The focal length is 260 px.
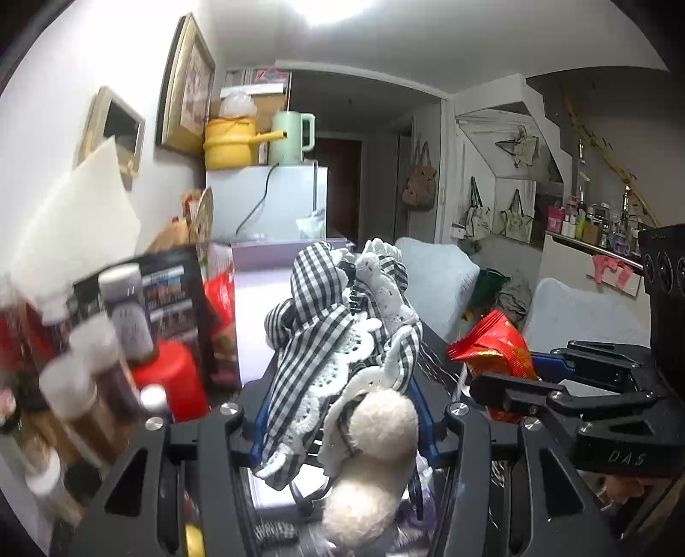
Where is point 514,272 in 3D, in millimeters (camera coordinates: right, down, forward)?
(1547, -150, 1970)

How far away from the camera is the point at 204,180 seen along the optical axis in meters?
1.085

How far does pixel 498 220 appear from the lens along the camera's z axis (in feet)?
6.847

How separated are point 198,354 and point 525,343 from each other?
44.2cm

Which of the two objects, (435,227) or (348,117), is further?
(348,117)

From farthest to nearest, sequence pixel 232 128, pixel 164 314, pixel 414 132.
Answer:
pixel 414 132 > pixel 232 128 > pixel 164 314

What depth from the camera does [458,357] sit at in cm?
13.0

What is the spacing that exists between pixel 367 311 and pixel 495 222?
253.5 cm

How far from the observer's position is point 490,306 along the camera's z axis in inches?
77.48

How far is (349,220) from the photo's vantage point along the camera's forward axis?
3995mm

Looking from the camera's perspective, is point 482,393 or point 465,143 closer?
point 482,393

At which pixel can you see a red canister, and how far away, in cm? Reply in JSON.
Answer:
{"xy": [167, 377], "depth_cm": 25.3}

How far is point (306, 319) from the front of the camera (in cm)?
9.1

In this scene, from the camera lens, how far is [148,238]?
22.69 inches

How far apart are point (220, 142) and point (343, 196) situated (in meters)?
3.179

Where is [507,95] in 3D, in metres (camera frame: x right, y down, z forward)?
(1.070, -1.248, 1.085)

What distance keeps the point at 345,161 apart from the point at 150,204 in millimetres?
3571

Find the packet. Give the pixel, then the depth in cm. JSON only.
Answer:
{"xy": [492, 347], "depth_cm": 12.4}

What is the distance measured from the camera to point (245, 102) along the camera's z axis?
29.97 inches
